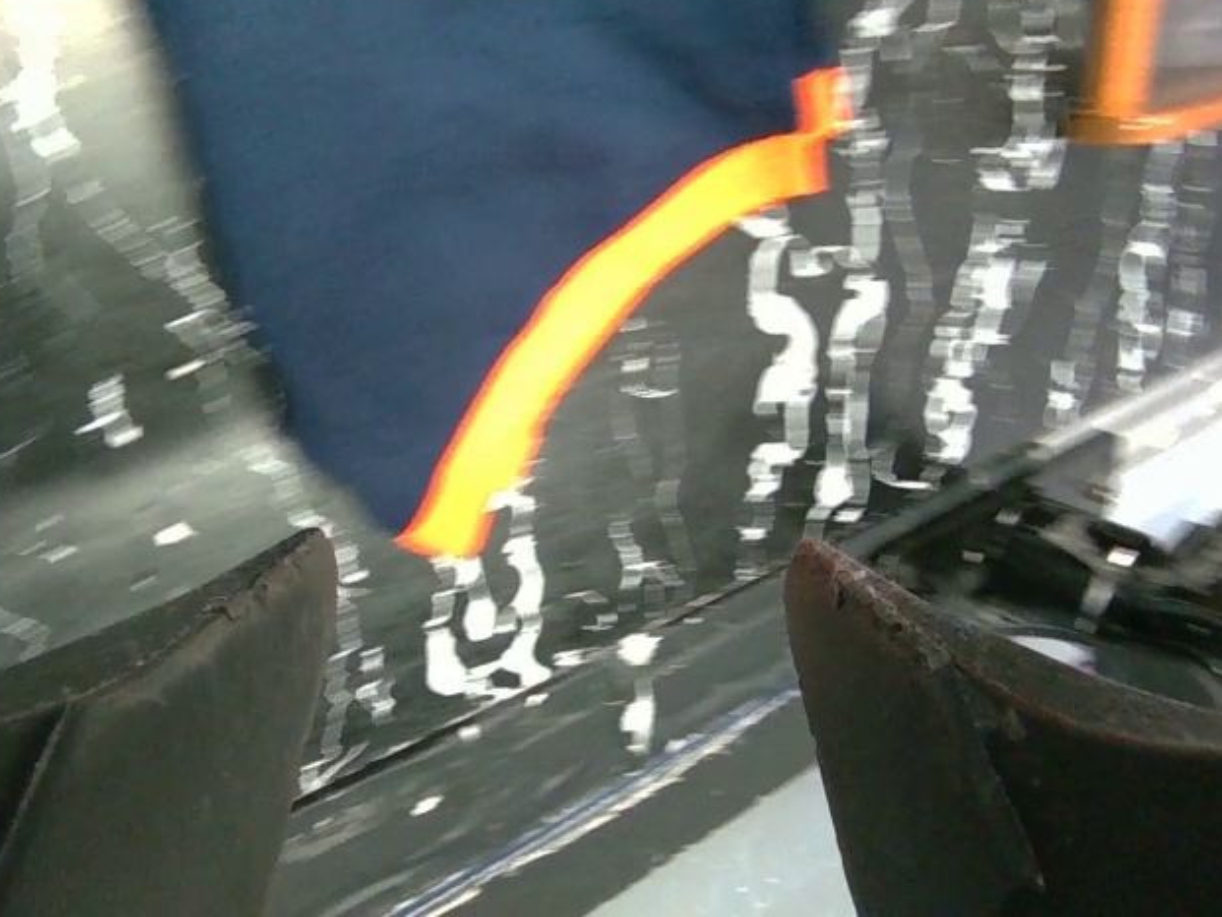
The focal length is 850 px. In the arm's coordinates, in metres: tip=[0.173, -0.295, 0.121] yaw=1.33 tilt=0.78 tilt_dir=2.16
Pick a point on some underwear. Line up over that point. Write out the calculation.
Underwear: pixel (441, 211)
Spot straight below the gripper: (365, 425)
Gap right in the picture ~ 0.024 m
Gap up in the picture ~ 0.053 m
Picture right, in the arm's axes = (cos(yaw), sin(yaw)) = (cos(1.33), sin(1.33)) = (0.238, 0.971)
Picture up, in the arm's axes = (-sin(yaw), cos(yaw)) = (-0.971, 0.238)
Move = gap right * picture right + gap up * picture up = 0.024 * (0.238, 0.971) + 0.053 * (-0.971, 0.238) = (-0.046, 0.036) m
New position = tip + move = (0.173, -0.295) + (-0.046, 0.036) = (0.127, -0.259) m
Length of the move = sqrt((-0.046)**2 + 0.036**2) = 0.058 m
Already lined up (within 0.02 m)? 0.058 >= 0.02, so no
